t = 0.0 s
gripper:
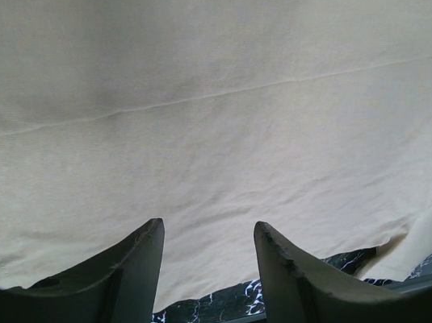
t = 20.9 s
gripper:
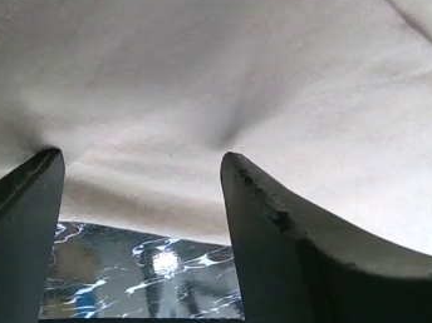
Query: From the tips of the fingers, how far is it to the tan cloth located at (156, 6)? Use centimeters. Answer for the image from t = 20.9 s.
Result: 6.3
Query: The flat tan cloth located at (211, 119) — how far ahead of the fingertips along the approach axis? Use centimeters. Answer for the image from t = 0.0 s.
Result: 7.8
